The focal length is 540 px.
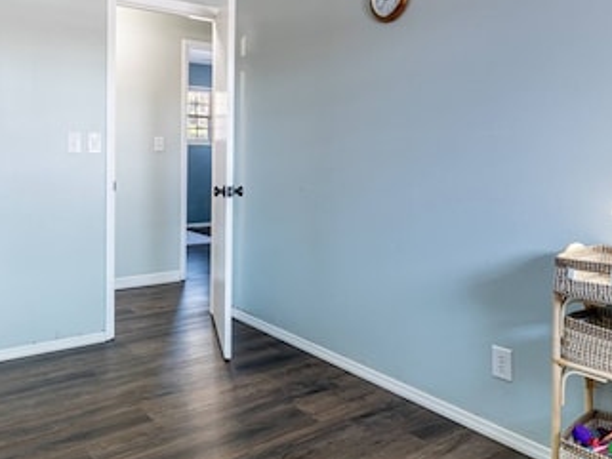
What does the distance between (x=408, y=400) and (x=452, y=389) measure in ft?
0.85

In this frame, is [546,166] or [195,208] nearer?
[546,166]

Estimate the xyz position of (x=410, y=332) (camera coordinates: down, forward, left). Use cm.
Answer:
(48, 283, -48)

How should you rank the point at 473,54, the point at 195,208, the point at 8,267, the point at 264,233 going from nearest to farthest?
the point at 473,54, the point at 8,267, the point at 264,233, the point at 195,208

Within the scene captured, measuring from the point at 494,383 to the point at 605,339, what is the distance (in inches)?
27.2

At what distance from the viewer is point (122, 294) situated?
14.3ft

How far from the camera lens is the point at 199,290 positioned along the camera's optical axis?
462 cm

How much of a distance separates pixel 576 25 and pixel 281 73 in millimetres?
1756

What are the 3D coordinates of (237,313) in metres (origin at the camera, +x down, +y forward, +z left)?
(0.60, 4.02, 0.53)

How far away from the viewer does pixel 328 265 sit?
10.6ft

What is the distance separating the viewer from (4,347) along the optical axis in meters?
2.98

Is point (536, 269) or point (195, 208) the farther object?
point (195, 208)

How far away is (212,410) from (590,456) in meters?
1.47

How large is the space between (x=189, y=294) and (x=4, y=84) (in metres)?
2.30

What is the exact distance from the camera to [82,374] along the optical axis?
9.48 feet

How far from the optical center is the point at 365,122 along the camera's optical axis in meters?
2.90

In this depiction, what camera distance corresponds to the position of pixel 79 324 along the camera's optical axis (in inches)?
128

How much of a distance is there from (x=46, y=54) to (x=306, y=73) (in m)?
1.56

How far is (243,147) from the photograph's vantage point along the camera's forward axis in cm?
379

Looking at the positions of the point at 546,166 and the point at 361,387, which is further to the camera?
the point at 361,387

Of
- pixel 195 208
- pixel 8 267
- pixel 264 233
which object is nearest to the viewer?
pixel 8 267

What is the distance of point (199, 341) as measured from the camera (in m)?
3.46

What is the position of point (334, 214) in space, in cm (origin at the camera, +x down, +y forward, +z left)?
(-10, 316, -14)
